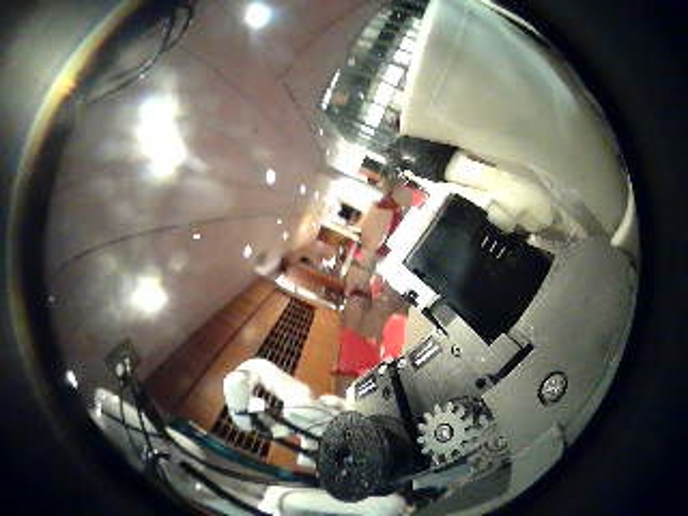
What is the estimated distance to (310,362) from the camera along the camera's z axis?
3.173 m

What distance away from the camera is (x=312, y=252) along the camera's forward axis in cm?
697.2

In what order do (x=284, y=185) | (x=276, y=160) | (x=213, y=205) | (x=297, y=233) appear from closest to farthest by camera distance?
(x=213, y=205), (x=276, y=160), (x=284, y=185), (x=297, y=233)

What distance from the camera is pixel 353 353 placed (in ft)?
4.014

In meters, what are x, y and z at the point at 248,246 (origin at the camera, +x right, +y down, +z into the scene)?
(-2.134, -0.174, 3.495)

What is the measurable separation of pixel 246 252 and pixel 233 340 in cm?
198.4

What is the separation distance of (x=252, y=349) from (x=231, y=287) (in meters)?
1.555

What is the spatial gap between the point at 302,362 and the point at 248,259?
2.711 metres

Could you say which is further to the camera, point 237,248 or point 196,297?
point 237,248

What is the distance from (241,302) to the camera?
3786 millimetres

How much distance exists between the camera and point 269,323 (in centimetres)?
363.9

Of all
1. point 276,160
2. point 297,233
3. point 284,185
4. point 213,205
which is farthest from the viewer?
point 297,233

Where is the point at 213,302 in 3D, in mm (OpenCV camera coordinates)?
(-2786, 1064, 2963)

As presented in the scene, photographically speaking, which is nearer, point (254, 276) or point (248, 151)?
point (248, 151)

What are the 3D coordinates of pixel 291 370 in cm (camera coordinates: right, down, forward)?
(-102.5, 243.0, 287.4)

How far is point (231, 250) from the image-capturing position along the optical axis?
9.662 feet

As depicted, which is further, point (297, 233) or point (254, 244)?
point (297, 233)

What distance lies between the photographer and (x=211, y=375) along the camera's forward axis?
1.915m

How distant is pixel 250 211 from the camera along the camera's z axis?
2993mm

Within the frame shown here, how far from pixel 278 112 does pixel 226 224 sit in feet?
7.042

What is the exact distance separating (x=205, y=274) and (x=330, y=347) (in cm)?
320.0

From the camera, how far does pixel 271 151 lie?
2.631 meters

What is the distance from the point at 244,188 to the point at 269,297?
3069 mm
